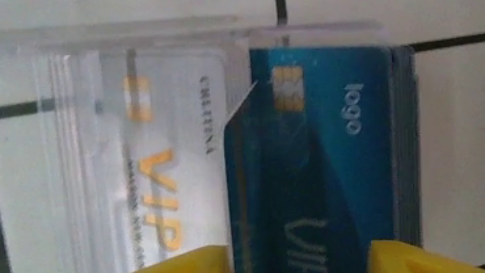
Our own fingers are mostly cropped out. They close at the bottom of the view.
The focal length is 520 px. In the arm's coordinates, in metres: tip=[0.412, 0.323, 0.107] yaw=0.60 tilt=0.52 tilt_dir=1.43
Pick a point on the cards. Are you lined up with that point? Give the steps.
Cards: at (315, 152)
Going straight down, the gripper lands at: (249, 214)
Gap right in the picture ≈ 0.015 m
Gap up in the picture ≈ 0.015 m
Picture right, in the arm's axes = (cos(yaw), sin(yaw)) = (cos(0.60), sin(0.60)) = (0.825, 0.565)
Picture up, in the arm's axes = (-sin(yaw), cos(yaw)) = (-0.565, 0.825)
Move = gap right · picture right + gap up · picture up = 0.015 · (0.825, 0.565) + 0.015 · (-0.565, 0.825) = (0.004, 0.021) m
Goal = tip + move = (0.412, 0.323) + (0.004, 0.021) = (0.416, 0.344) m
Distance to move = √(0.004² + 0.021²) = 0.021 m
Lined up (within 0.02 m)? 0.021 ≥ 0.02, so no
